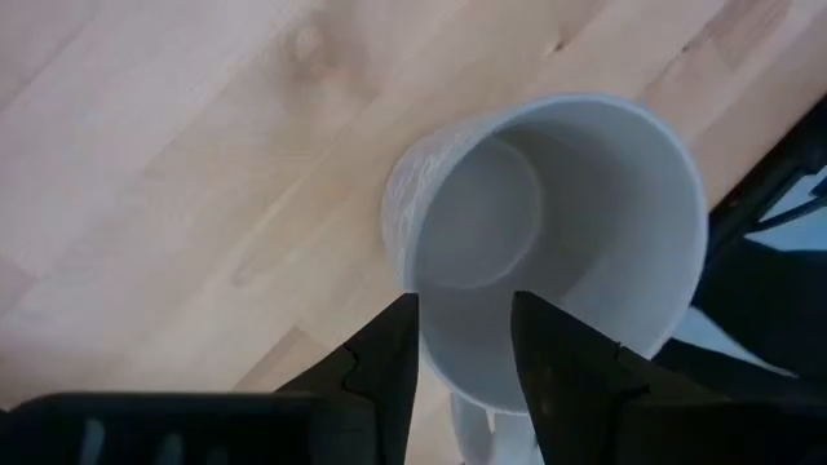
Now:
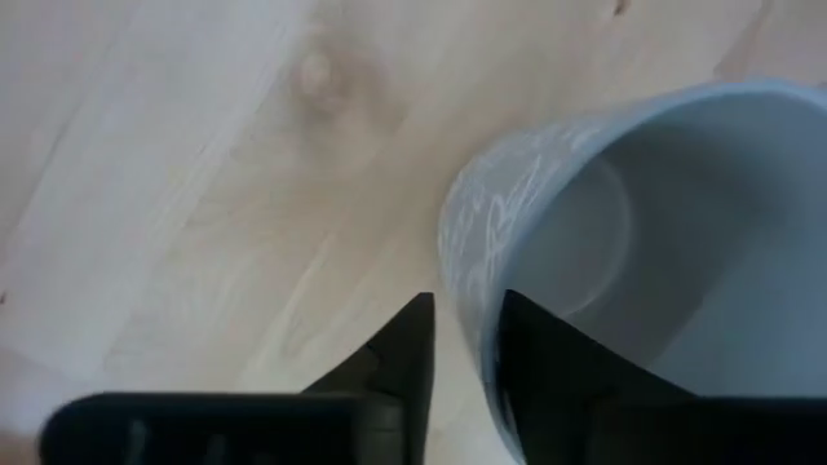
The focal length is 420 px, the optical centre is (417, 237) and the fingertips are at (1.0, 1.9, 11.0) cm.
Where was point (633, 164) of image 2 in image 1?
[538, 149]
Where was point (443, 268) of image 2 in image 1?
[387, 226]
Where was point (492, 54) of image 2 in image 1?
[457, 60]
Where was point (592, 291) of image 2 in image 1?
[516, 255]
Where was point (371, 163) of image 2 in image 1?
[342, 127]
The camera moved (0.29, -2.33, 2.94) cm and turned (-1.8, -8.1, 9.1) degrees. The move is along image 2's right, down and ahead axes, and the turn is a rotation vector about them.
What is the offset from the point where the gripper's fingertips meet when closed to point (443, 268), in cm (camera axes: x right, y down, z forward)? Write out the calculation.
Same point in image 1: (387, 226)
Lens distortion: small
Corrected for the turn = (387, 226) rotated by (1.8, 8.1, -9.1) degrees = (444, 213)
Parallax in y = 213 - 268 = -55 px
Pixels from centre = 213 - 237 = -24 px
Depth = (focal length × move down - pixels from centre × move ahead) / parallax = (420 × (-2.33) - (-24) × 2.94) / (-55) = (-978.6 - (-70.56)) / (-55) = -908.04 / (-55) = 16.5 cm
Right of the camera = (x - centre x) × depth / focal length = (443 - 417) × 16.5 / 420 = 1.0 cm
Down from the camera = (y - centre y) × depth / focal length = (268 - 237) × 16.5 / 420 = 1.2 cm
Offset = (right, down, depth) - fingertips = (1.0, 1.2, 16.5) - (1.0, 1.9, 11.0) = (0.0, -0.7, 5.5) cm
Is that point where the fingertips would close? no
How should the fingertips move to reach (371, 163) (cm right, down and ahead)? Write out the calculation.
Same point in image 1: (342, 127)
Lens distortion: small
Corrected for the turn = (342, 127) rotated by (1.8, 8.1, -9.1) degrees = (384, 123)
Parallax in y = 123 - 163 = -40 px
Pixels from centre = 123 - 237 = -114 px
Depth = (focal length × move down - pixels from centre × move ahead) / parallax = (420 × (-2.33) - (-114) × 2.94) / (-40) = (-978.6 - (-335.16)) / (-40) = -643.44 / (-40) = 16.1 cm
Right of the camera = (x - centre x) × depth / focal length = (371 - 417) × 16.1 / 420 = -1.8 cm
Down from the camera = (y - centre y) × depth / focal length = (163 - 237) × 16.1 / 420 = -2.8 cm
Offset = (right, down, depth) - fingertips = (-1.8, -2.8, 16.1) - (1.0, 1.9, 11.0) = (-2.8, -4.7, 5.1) cm
Is that point where the fingertips would close? no
